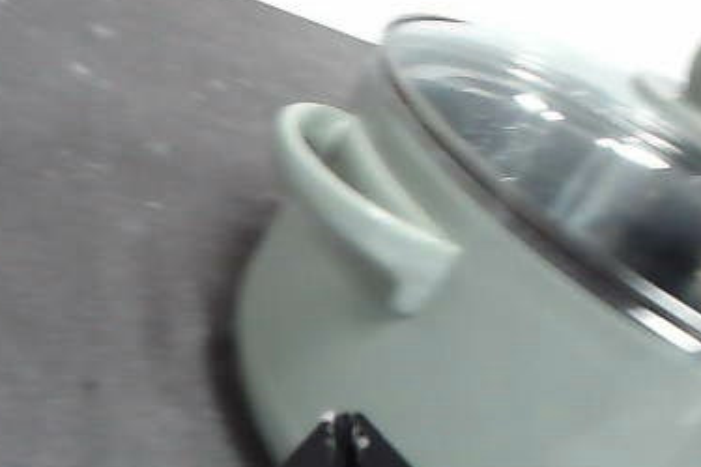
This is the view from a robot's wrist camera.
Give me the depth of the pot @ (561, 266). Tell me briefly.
Estimated at 8 inches.

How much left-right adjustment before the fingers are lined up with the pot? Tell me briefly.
Something like 2 inches to the right.

